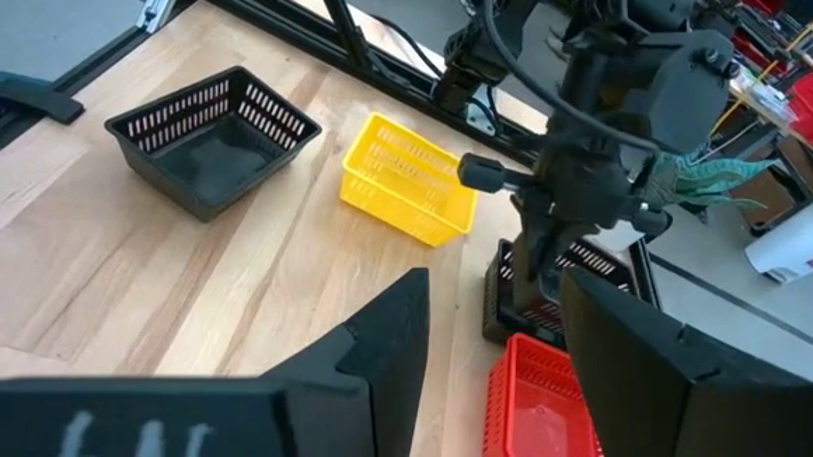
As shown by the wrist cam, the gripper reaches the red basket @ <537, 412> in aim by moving down.
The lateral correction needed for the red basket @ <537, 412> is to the right.
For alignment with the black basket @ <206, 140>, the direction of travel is left.
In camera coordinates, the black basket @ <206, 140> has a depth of four hundred fifty-eight millimetres.
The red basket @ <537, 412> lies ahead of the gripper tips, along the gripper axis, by two hundred fifty-three millimetres.
